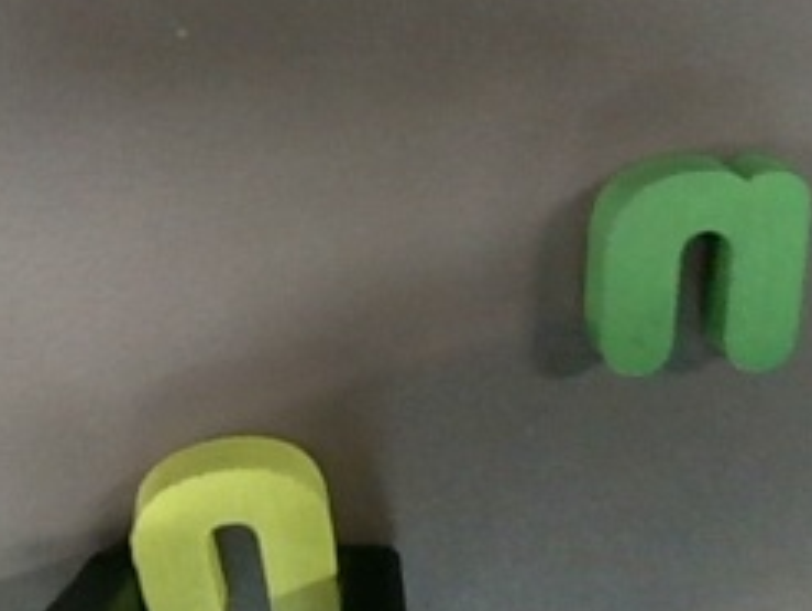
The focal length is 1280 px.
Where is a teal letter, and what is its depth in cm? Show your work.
Location: (665, 203)
Endpoints: (589, 265), (803, 265)
Apparent span = 803 - 589 = 214 px
Real span ~ 2.6 cm
Distance = focal length * real span / apparent span = 1280 * 2.6 / 214 = 15.6 cm
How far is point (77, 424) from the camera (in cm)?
14.9
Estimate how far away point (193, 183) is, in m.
0.143
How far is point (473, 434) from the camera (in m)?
0.155
